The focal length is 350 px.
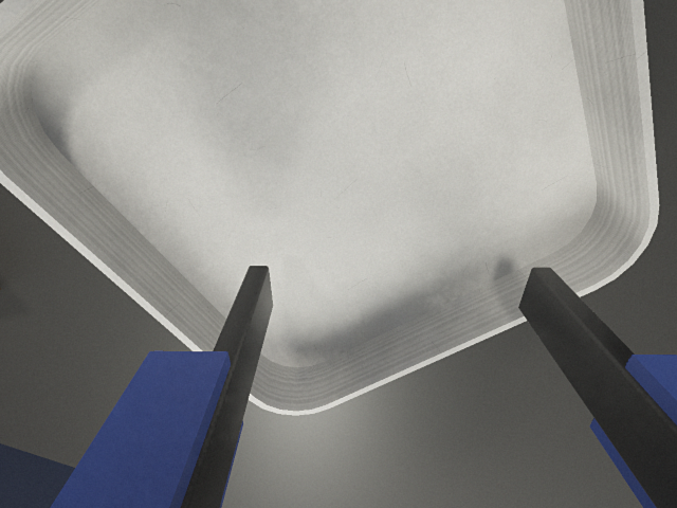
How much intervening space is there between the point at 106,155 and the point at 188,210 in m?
0.030

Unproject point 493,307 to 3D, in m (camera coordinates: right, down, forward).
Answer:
(0.064, 0.022, 0.143)

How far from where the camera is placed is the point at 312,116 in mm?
114

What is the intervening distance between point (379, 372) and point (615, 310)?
125 millimetres

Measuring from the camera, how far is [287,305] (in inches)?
5.94

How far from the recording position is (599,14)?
0.094m

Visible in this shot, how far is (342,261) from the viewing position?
14.2cm

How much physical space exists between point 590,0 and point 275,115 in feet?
0.309

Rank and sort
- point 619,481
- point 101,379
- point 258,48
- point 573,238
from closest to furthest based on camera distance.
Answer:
point 258,48 < point 573,238 < point 101,379 < point 619,481

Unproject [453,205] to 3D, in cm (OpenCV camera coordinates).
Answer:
(4.4, -1.9, 13.4)

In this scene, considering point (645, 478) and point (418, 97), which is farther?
point (418, 97)

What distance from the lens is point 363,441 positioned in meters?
0.211

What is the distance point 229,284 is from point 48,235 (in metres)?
0.068

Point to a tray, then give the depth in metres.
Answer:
[334,165], 0.122 metres

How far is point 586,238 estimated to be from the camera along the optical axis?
141 mm

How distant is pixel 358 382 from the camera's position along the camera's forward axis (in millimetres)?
149

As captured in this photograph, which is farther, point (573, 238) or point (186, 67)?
point (573, 238)

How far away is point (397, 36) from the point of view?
0.343 feet
